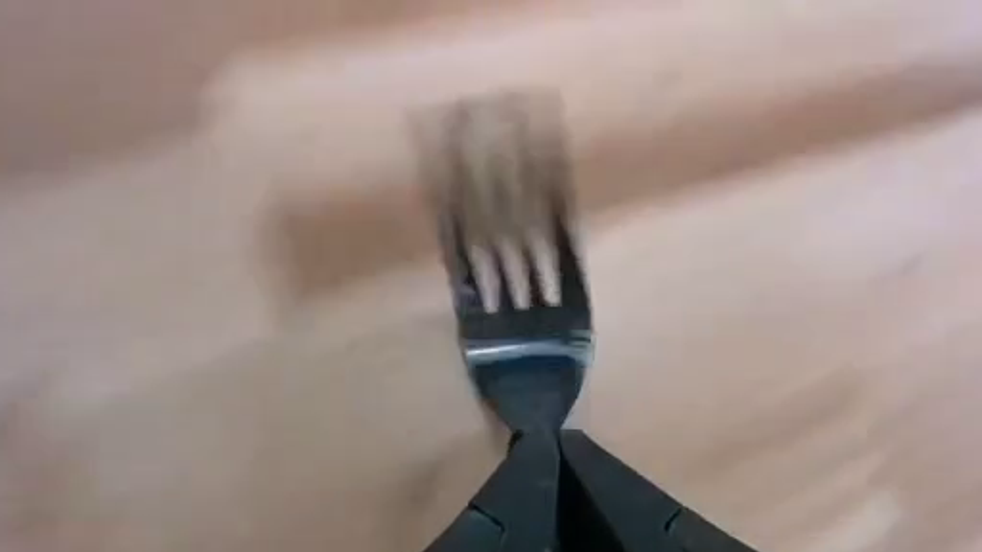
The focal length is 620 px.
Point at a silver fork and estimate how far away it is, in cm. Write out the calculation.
Pixel: (501, 184)
Edges: (449, 275), (578, 255)
Apparent size = √((578 - 449)² + (275 - 255)²) = 131 px
Real size ≈ 2.7 cm
Distance from the camera = focal length · real size / apparent size = 620 · 2.7 / 131 = 12.8 cm
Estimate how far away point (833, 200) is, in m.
0.145
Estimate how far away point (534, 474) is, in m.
0.084
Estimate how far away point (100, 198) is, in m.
0.101
